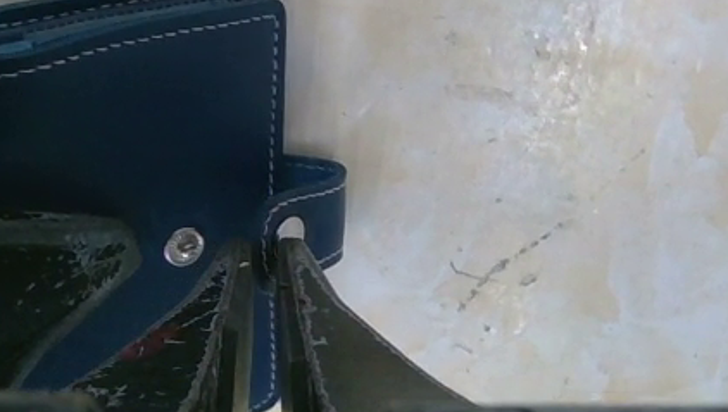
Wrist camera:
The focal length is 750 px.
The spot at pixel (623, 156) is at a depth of 7in.
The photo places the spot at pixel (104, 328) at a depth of 6in.
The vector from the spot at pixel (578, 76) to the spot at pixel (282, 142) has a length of 3in.
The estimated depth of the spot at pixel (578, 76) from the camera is 7in.
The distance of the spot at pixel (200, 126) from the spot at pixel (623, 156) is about 4in.
